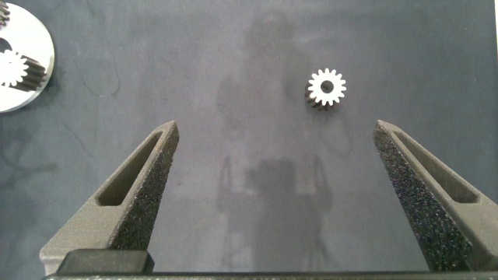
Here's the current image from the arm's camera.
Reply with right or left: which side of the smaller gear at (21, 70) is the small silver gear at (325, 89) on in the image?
right

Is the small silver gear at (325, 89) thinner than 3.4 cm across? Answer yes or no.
no

